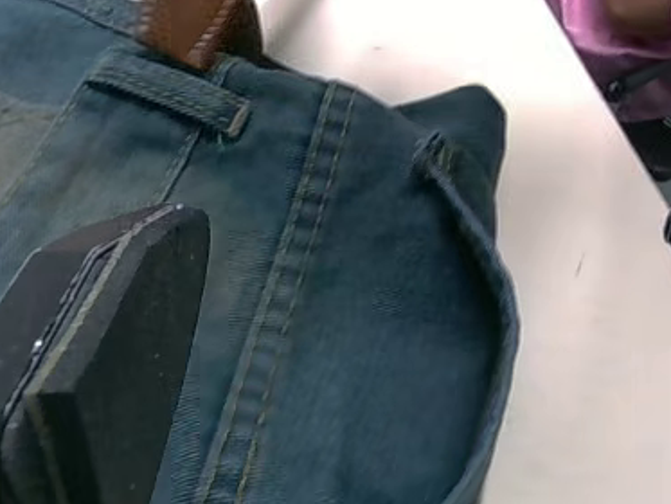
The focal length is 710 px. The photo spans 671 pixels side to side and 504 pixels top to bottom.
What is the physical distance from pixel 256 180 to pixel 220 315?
0.151 feet

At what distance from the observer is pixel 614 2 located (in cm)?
82.9

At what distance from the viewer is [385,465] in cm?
19.2

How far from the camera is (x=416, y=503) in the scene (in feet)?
0.62

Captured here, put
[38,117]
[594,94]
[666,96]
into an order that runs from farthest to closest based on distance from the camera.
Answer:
[666,96] > [594,94] > [38,117]

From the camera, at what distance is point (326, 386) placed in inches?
7.89

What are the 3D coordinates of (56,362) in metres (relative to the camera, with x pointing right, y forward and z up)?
(-0.024, 0.064, -0.009)

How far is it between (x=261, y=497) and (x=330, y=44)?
23.9 centimetres

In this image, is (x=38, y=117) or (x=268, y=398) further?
(x=38, y=117)

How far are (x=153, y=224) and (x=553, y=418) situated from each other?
181mm

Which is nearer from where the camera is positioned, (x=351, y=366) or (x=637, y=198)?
(x=351, y=366)

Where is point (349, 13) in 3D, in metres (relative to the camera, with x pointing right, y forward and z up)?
(0.008, 0.375, 0.129)

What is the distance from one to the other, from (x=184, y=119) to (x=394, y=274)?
3.35 inches

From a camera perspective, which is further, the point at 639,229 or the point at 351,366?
the point at 639,229

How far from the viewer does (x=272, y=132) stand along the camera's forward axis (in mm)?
230

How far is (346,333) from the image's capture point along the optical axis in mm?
210

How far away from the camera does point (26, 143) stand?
25.8 cm

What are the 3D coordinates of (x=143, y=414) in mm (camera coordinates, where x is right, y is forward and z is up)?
(-20, 78, -17)

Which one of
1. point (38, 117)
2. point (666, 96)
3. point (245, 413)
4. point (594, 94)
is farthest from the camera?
point (666, 96)

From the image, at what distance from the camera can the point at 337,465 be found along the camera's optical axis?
18.8cm

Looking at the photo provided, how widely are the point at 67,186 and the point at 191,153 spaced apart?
0.127 feet

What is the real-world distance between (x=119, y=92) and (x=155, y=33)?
23 millimetres

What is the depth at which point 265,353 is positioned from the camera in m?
0.20
